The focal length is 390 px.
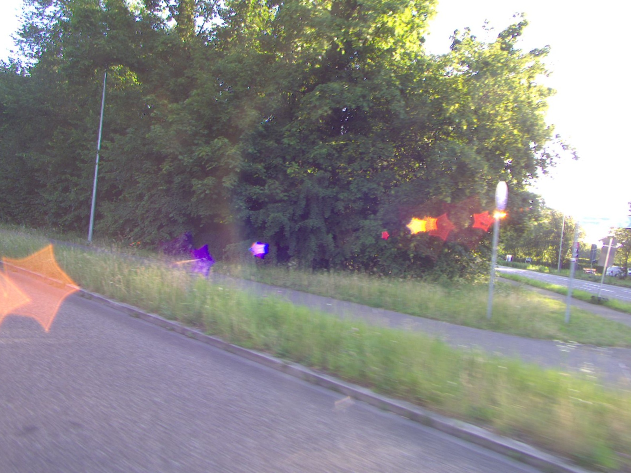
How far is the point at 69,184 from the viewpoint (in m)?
21.0

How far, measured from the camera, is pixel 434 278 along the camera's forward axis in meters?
14.1

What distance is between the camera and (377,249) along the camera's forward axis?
47.0ft

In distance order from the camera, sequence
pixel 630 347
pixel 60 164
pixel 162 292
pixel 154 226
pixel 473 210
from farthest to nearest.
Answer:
1. pixel 60 164
2. pixel 154 226
3. pixel 473 210
4. pixel 630 347
5. pixel 162 292

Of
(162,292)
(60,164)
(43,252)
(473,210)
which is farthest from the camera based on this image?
(60,164)

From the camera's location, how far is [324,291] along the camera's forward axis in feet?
33.4

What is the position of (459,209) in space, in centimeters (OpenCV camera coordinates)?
(497, -89, 1338)

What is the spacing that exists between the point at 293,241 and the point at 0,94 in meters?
18.9

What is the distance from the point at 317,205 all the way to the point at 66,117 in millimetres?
17341

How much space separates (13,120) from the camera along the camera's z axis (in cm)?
2118

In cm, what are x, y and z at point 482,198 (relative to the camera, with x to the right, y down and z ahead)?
(518, -112, 1202)

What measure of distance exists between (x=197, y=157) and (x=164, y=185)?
2532mm

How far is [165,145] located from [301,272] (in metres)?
6.57

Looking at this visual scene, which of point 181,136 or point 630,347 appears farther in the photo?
point 181,136

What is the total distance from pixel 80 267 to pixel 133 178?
9.56 m

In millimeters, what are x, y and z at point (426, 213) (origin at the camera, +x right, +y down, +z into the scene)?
(3974, -800, 13789)

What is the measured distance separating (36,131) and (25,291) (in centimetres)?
2139

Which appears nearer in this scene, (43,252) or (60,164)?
(43,252)

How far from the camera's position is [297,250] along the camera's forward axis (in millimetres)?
14923

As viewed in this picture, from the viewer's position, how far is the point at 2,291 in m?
7.29

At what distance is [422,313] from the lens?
8.58 metres

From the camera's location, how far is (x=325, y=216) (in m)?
14.4

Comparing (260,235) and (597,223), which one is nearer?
(597,223)
